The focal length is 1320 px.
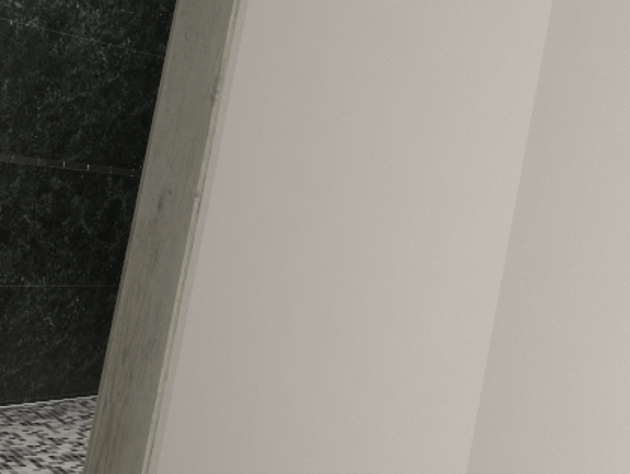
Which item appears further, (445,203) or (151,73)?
(151,73)

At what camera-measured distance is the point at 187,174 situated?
10.2 ft

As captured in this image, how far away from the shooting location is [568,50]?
260cm

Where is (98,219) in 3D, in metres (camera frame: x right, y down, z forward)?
(-0.97, -0.09, 6.40)

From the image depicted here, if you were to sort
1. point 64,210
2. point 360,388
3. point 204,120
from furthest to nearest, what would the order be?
point 64,210, point 204,120, point 360,388

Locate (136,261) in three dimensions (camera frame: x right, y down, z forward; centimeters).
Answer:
(-40, 5, 319)

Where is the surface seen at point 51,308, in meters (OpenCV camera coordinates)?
(-1.14, 0.30, 6.27)

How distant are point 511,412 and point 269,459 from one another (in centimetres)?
59

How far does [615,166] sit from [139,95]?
4.21 m

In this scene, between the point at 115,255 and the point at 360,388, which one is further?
the point at 115,255

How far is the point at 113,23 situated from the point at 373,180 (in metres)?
3.61

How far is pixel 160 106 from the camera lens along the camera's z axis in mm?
3181

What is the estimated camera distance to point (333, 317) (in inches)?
114

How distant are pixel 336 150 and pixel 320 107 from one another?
104mm

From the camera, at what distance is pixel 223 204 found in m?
3.05

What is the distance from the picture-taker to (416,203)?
279 centimetres

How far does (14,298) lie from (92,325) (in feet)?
1.73

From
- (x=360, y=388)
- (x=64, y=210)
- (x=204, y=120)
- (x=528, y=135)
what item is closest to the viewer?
(x=528, y=135)

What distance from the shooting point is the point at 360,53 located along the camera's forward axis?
2.87m

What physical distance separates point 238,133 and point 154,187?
0.86 ft

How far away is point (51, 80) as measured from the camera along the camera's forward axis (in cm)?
598

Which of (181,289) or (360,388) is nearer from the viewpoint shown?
(360,388)

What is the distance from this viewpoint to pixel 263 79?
9.86ft
